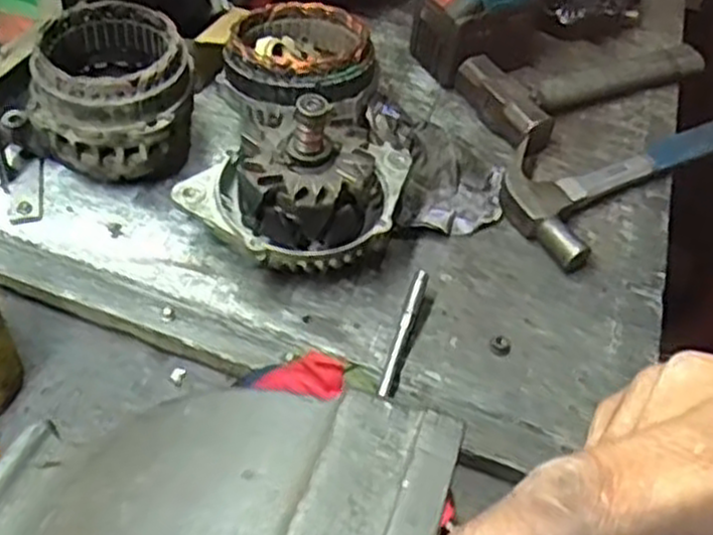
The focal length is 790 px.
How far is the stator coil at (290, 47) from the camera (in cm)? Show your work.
Edge pixels: (222, 53), (375, 53)
Physical span across the view ≈ 13.6 cm
Span in the image = 375 − 222 = 153 px
Distance from the camera = focal length × physical span / span in the image = 790 × 13.6 / 153 = 70.2 cm
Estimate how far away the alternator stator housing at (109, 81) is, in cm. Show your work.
Edge pixels: (0, 119), (191, 119)
Physical span across the view ≈ 16.5 cm
Span in the image = 191 − 0 = 191 px
Distance from the camera = focal length × physical span / span in the image = 790 × 16.5 / 191 = 68.2 cm
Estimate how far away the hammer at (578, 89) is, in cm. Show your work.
Edge pixels: (455, 83), (703, 69)
Physical span across the view ≈ 26.1 cm
Span in the image = √((703 − 455)² + (83 − 69)²) = 248 px
Distance from the camera = focal length × physical span / span in the image = 790 × 26.1 / 248 = 83.1 cm
